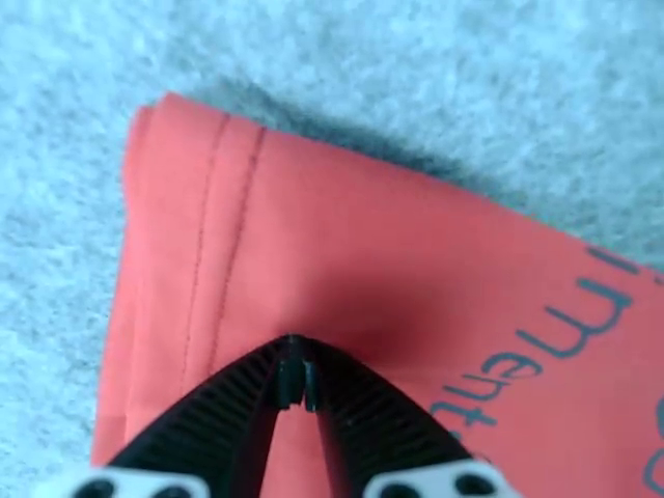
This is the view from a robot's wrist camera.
[request] Which one's nearer, the spot at pixel (x=452, y=449) or the spot at pixel (x=271, y=38)?
A) the spot at pixel (x=452, y=449) B) the spot at pixel (x=271, y=38)
[reply] A)
[request] How far apart, point to point, are the spot at pixel (x=421, y=43) and the spot at pixel (x=191, y=32)?
A) 0.051 metres B) 0.080 metres
[reply] A)
[request] Does the spot at pixel (x=191, y=32) or the spot at pixel (x=531, y=342) sit farther from the camera?
A) the spot at pixel (x=531, y=342) B) the spot at pixel (x=191, y=32)
[reply] A)
[request] Please tell me the depth of the spot at pixel (x=343, y=73) as seen from the camera.
A) 0.108 metres B) 0.178 metres C) 0.295 metres
[reply] A)
[request] does the camera sit more than 0.2 metres from the spot at pixel (x=184, y=114)
A) No B) Yes
[reply] A)
[request] How far from the camera would you say the spot at pixel (x=421, y=43) is?
A) 0.181 metres B) 0.103 metres C) 0.058 metres D) 0.033 metres
[reply] B)
